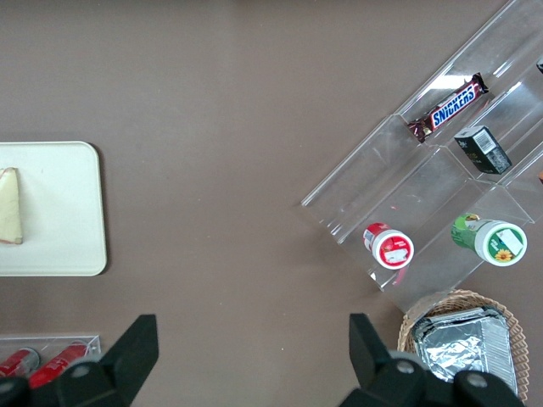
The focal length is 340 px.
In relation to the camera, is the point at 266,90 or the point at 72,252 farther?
the point at 72,252

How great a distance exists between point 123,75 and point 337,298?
22.22 inches

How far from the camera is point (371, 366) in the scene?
108 mm

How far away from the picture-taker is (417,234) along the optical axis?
613mm

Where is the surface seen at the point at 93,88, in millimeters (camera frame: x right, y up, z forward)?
(-327, 201, 606)

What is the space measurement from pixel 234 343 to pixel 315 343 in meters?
0.158

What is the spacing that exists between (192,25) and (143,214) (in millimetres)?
350

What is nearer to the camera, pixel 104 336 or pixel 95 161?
pixel 95 161

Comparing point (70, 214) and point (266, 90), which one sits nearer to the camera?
point (266, 90)

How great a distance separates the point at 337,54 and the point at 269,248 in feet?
1.200

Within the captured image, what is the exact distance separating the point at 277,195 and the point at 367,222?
0.171 m

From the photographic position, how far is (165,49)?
23.22 inches

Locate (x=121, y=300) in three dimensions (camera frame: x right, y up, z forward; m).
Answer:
(-0.302, -0.194, 0.659)

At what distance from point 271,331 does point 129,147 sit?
1.440ft

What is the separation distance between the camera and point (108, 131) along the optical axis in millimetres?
615

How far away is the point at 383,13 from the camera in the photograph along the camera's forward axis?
572 mm

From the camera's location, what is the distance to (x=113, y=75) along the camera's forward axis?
60.1 centimetres

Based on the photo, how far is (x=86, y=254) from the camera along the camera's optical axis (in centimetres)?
64.6

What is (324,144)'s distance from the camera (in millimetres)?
604

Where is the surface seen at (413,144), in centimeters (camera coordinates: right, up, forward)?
(24.1, 10.0, 59.5)

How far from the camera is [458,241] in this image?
46.7 cm
